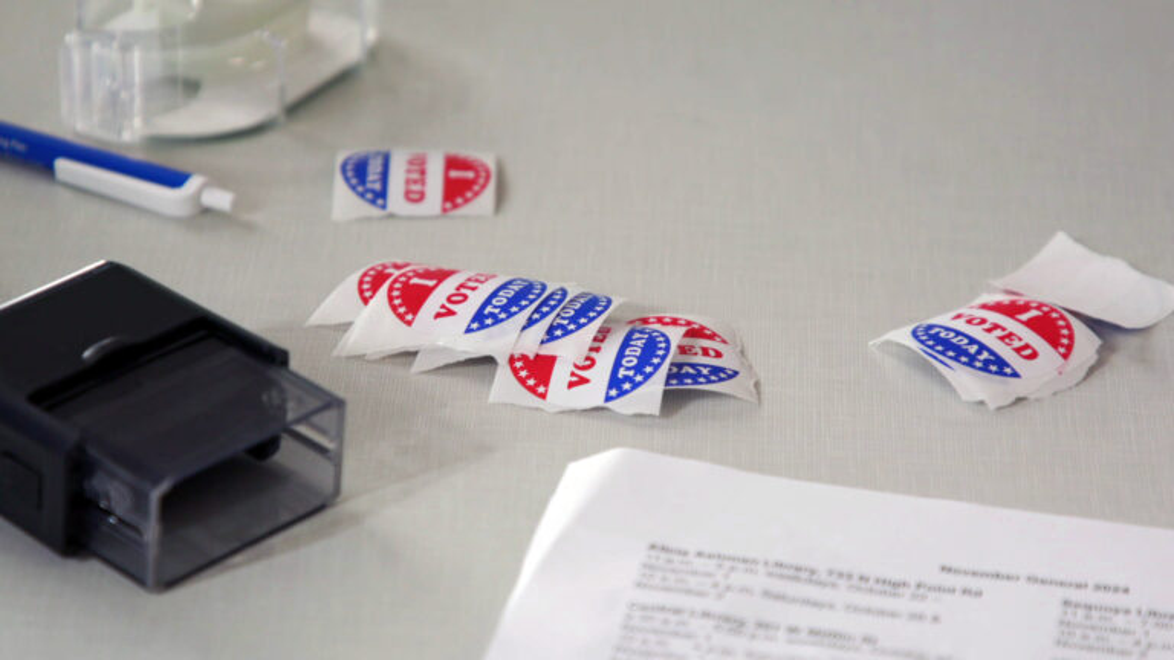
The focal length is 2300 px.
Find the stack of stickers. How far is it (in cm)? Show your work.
Position in the image: (534, 338)
Endpoints: (326, 301), (757, 378)
Apparent size = √((757 - 326)² + (378 - 301)²) = 438 px
Real size ≈ 10.9 cm
Depth = focal length · real size / apparent size = 2300 · 10.9 / 438 = 57.2 cm
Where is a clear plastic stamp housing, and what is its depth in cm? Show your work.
Position in the image: (199, 460)
Endpoints: (80, 506), (340, 408)
Apparent size = √((340 - 80)² + (506 - 408)²) = 278 px
Real size ≈ 6.2 cm
Depth = focal length · real size / apparent size = 2300 · 6.2 / 278 = 51.3 cm
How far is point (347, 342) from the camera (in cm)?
57.4
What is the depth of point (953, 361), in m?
0.577
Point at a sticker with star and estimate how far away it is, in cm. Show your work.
Position in the image: (1003, 347)
Endpoints: (878, 341), (1095, 352)
Apparent size = √((1095 - 878)² + (352 - 341)²) = 217 px
Real size ≈ 5.5 cm
Depth = focal length · real size / apparent size = 2300 · 5.5 / 217 = 58.3 cm
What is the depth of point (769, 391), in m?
0.572
